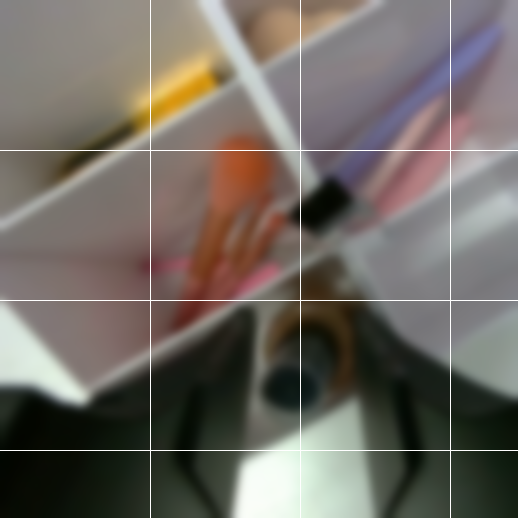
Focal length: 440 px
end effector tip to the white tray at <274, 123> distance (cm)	6.4
